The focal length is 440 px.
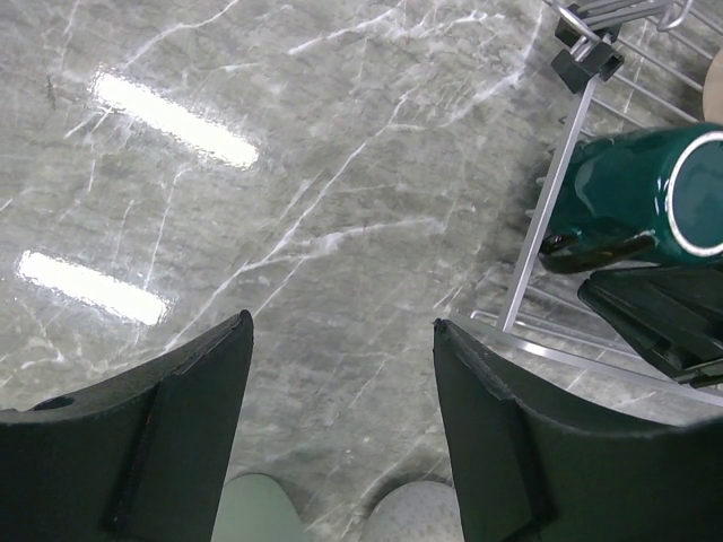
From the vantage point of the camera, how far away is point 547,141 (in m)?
0.36

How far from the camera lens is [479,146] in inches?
13.61

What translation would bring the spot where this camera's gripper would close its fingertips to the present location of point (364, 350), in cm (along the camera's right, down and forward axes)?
(0.9, 4.2, 19.5)

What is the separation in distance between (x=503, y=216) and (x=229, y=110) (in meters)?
0.22

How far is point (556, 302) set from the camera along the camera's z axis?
38.9 cm

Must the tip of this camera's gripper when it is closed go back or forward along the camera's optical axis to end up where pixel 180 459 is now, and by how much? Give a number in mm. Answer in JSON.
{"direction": "back", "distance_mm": 58}

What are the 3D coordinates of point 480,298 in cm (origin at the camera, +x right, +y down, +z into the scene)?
(10.0, 2.1, 36.6)

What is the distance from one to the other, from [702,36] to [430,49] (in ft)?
0.87

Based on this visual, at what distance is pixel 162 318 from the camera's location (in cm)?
29.9

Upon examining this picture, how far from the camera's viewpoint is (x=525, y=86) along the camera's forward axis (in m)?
0.35

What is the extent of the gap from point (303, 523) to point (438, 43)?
15.16 inches

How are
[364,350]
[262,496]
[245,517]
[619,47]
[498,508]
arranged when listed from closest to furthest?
[498,508]
[245,517]
[262,496]
[364,350]
[619,47]

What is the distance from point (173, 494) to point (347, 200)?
0.837 feet

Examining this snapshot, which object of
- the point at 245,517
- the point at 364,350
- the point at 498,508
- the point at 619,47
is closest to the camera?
the point at 498,508

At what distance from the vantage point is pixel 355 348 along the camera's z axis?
0.34 metres

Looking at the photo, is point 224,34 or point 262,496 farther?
point 262,496

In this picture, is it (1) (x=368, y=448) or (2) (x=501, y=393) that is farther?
(1) (x=368, y=448)

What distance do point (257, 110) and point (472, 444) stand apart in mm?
264

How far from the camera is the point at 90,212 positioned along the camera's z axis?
0.909 feet

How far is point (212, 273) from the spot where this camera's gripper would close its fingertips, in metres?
0.18

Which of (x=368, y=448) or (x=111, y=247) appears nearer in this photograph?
(x=111, y=247)

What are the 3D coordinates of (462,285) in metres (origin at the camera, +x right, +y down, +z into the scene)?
(0.083, 0.009, 0.360)

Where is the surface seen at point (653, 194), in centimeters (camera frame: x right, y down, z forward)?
(16.4, -4.4, 24.4)

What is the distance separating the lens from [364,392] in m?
0.35

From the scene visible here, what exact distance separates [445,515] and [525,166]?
275 millimetres

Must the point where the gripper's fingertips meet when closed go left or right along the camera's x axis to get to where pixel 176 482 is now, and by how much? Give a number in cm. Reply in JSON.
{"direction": "left", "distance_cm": 3.2}

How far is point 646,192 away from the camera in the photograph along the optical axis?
0.811ft
